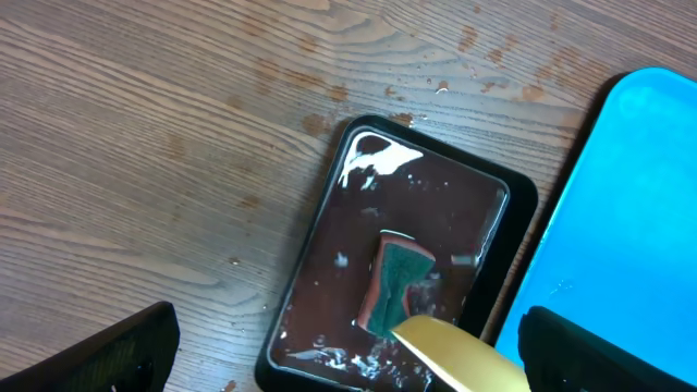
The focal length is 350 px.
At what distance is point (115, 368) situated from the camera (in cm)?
7.1

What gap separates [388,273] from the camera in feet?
1.078

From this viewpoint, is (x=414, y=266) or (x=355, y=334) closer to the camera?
(x=414, y=266)

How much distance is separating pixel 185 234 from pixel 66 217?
0.109 meters

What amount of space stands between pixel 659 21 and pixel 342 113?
326mm

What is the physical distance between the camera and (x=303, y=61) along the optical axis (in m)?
0.327

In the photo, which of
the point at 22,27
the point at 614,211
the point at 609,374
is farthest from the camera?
the point at 614,211

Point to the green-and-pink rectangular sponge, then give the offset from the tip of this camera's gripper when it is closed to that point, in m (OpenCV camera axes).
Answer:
[394, 285], offset (0.043, 0.050, 0.235)

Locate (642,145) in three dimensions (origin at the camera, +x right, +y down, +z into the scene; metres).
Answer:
(0.297, -0.052, 0.356)

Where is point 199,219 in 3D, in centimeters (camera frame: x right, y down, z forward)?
(-14.2, 2.2, 33.6)

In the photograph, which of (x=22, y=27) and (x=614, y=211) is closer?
(x=22, y=27)

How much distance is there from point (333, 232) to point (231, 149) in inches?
4.88

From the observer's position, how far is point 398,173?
34.0cm

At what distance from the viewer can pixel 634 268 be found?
371mm

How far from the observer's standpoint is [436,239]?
0.351 metres

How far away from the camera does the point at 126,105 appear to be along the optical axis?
32.0cm

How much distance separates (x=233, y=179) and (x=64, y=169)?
0.503 ft

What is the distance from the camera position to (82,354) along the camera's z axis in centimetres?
6.4
